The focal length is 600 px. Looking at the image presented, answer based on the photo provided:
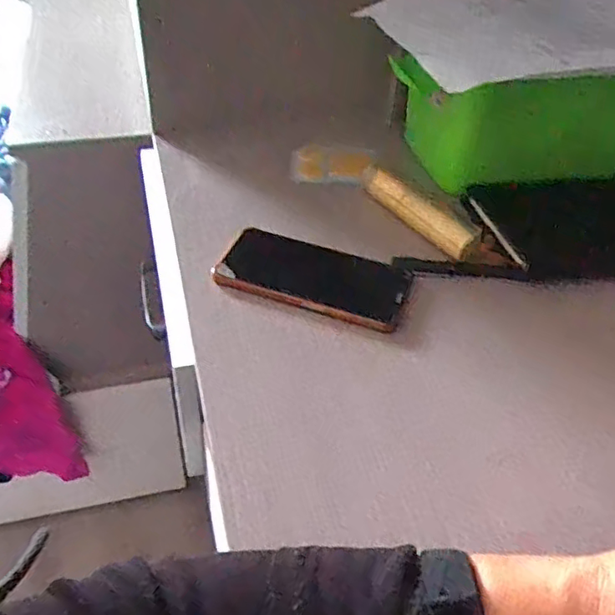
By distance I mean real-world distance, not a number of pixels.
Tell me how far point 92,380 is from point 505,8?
2.728 ft

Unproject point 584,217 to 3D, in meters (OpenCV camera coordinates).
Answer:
(0.280, -0.091, 0.604)

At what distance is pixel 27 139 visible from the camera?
0.764 m

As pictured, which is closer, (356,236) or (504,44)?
(504,44)

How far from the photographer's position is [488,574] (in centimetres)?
27.3

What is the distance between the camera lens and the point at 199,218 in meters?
0.585

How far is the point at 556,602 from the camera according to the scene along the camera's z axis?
0.841 feet

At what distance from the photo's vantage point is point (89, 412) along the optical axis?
1033 millimetres

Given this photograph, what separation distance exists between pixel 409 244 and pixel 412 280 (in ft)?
0.543

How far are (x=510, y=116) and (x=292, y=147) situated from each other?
0.741ft

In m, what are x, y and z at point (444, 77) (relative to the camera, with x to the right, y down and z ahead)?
(0.114, -0.192, 0.498)

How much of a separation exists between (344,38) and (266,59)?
92 millimetres

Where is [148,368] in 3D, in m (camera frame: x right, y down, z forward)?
(-0.284, 0.109, 1.066)

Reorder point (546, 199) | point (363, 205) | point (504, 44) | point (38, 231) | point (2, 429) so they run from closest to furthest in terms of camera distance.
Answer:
point (504, 44) < point (546, 199) < point (363, 205) < point (38, 231) < point (2, 429)

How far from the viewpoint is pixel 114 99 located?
0.991 meters

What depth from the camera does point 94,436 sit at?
3.532 ft

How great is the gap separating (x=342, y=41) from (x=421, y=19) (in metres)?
0.100

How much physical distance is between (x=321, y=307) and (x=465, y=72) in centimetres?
23.6

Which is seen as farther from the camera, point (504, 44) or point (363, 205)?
point (363, 205)

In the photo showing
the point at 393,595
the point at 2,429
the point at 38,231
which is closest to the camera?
the point at 393,595

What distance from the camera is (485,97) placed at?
0.570m

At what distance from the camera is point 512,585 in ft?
0.872
